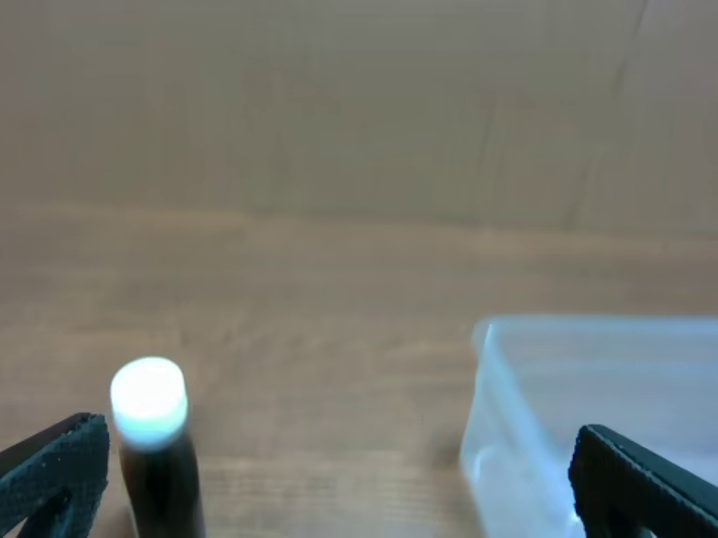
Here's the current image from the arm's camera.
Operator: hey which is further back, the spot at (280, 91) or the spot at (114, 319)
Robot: the spot at (280, 91)
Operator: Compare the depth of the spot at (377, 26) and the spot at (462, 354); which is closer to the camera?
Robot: the spot at (462, 354)
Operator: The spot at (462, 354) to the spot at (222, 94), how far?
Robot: 38.8 centimeters
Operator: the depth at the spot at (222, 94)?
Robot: 54.8 centimeters
